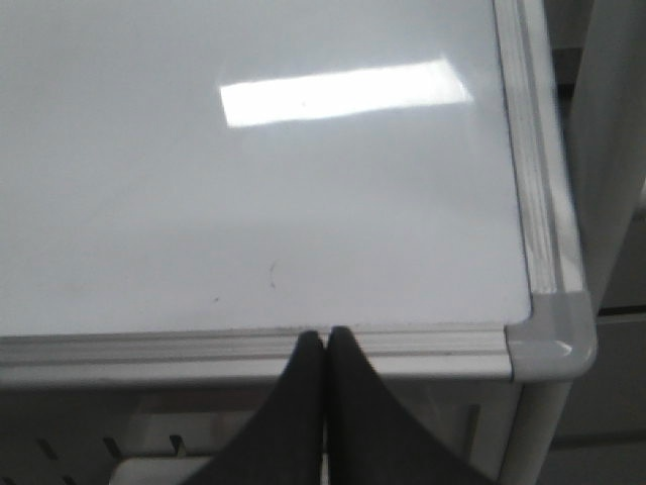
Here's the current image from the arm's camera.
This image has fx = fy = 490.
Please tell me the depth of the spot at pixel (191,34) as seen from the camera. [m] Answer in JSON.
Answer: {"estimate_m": 0.217}
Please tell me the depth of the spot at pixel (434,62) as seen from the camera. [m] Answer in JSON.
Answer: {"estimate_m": 0.210}
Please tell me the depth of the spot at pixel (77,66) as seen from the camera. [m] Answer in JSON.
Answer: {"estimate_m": 0.216}
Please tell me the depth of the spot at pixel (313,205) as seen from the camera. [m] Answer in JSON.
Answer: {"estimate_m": 0.198}
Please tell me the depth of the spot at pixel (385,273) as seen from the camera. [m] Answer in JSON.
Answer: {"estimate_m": 0.190}
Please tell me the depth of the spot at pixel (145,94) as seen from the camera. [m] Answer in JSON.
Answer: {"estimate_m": 0.212}
